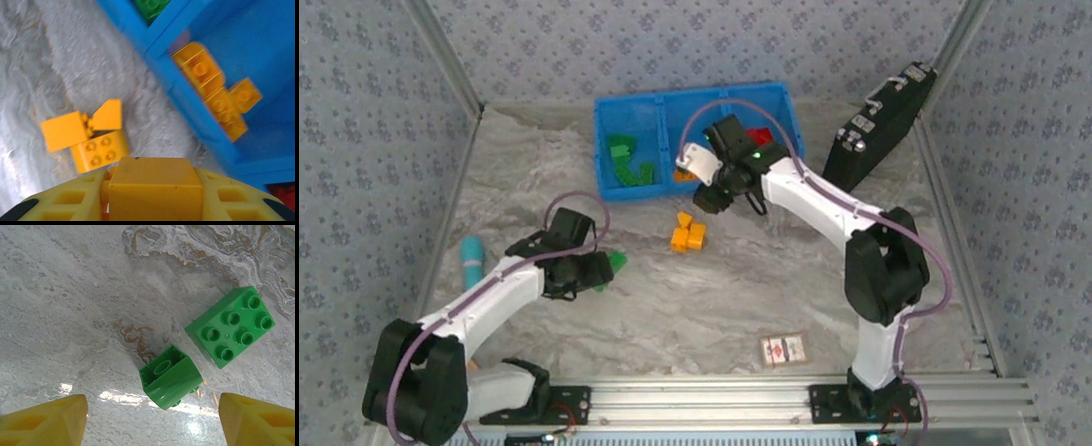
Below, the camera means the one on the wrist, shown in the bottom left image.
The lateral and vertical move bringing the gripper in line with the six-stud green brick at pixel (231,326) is 5 centimetres right and 3 centimetres up.
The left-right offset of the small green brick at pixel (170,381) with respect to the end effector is 1 centimetre right.
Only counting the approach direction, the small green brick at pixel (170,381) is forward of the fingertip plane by 1 centimetre.
